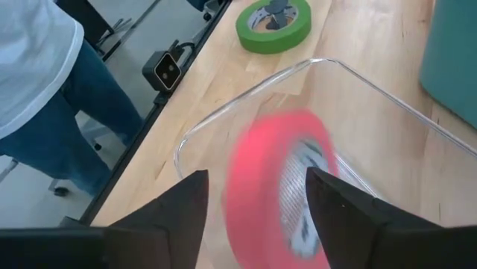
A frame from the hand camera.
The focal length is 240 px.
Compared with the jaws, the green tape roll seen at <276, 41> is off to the right.
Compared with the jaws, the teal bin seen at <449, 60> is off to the right.
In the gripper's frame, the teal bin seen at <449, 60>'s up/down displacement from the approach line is 4.4 centimeters up.
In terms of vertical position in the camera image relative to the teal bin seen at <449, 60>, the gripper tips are further down.
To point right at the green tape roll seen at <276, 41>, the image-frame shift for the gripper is up.
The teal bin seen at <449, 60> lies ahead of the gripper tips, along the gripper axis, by 12.6 centimeters.
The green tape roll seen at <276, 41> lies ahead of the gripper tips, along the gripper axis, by 28.7 centimeters.
